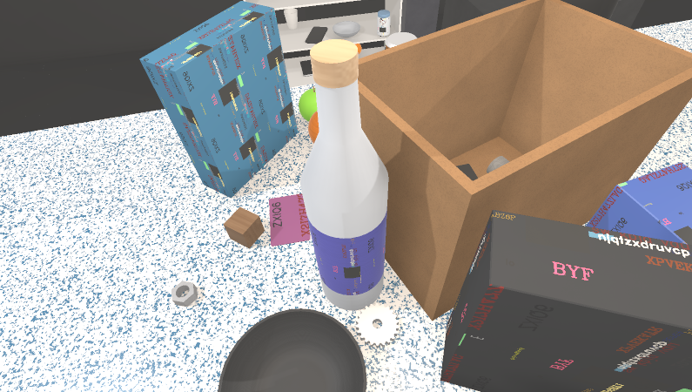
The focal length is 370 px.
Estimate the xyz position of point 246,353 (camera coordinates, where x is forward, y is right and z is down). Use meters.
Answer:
(0.386, -0.103, 0.164)

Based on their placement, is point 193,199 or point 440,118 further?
point 193,199

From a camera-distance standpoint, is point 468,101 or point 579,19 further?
point 468,101

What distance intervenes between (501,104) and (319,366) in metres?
0.45

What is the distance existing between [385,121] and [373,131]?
1.14 inches

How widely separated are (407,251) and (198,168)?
335 millimetres

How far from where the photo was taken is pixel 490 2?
1.52 metres

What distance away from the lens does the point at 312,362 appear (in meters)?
0.40

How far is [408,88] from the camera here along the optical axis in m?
0.43

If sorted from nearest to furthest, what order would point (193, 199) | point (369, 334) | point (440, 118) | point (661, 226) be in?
1. point (661, 226)
2. point (369, 334)
3. point (440, 118)
4. point (193, 199)

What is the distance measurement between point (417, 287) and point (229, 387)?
0.22 metres

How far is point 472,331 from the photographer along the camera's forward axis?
0.27 metres

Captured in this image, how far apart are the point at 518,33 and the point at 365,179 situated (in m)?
0.33

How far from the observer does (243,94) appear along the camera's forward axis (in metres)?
0.50

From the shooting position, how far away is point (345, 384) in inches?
14.66

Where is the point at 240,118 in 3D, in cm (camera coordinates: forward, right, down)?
(51.5, -14.6, -10.7)

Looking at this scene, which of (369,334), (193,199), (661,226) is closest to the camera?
(661,226)

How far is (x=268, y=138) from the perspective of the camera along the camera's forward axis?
585mm

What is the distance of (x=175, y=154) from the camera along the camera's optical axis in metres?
0.63

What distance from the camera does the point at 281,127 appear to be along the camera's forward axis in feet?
1.98

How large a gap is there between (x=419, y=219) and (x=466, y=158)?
0.938 ft

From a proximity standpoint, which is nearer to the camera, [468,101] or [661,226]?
[661,226]

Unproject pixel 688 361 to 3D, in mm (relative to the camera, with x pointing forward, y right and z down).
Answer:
(223, 208, 101)
